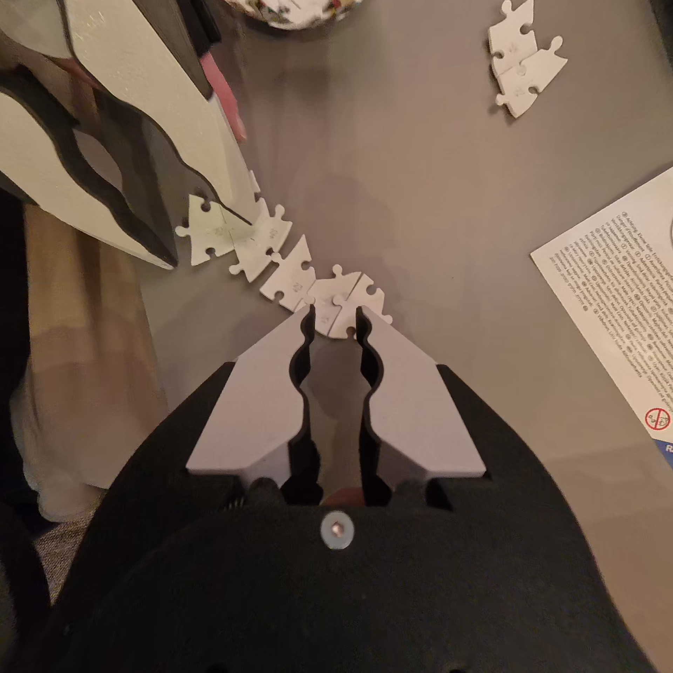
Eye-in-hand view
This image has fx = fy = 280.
Question: Depth to point (277, 82), please.
Answer: Maybe 0.169 m.

Question: What distance separates point (354, 202) from the camera?
Answer: I'd estimate 0.165 m.

Question: Checking: how far is point (68, 45) from my camera right now?
Answer: It's 0.090 m away.

Question: Please report the distance between the lens and point (587, 233).
Answer: It's 0.158 m away.

